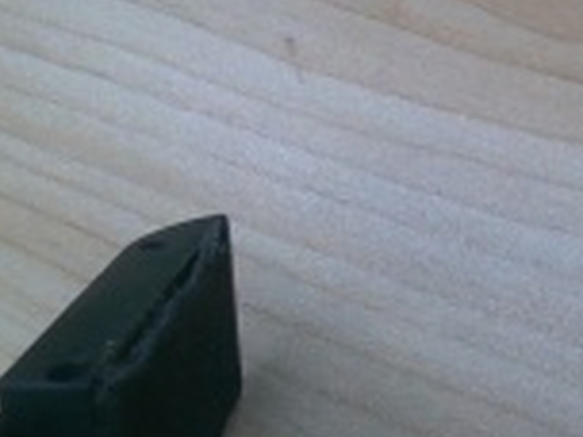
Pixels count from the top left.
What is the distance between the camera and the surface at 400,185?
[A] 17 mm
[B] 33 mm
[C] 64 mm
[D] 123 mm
D
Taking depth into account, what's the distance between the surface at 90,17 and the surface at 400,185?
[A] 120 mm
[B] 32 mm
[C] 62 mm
C
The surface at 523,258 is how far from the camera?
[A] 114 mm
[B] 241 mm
A
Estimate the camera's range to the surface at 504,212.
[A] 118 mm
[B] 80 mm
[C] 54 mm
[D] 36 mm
A
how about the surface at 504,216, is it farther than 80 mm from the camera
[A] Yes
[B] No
A
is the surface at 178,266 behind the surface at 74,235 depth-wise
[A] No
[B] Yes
A
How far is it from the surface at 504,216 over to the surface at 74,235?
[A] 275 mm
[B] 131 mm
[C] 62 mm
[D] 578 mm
C
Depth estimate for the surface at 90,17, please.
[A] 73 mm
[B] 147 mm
B
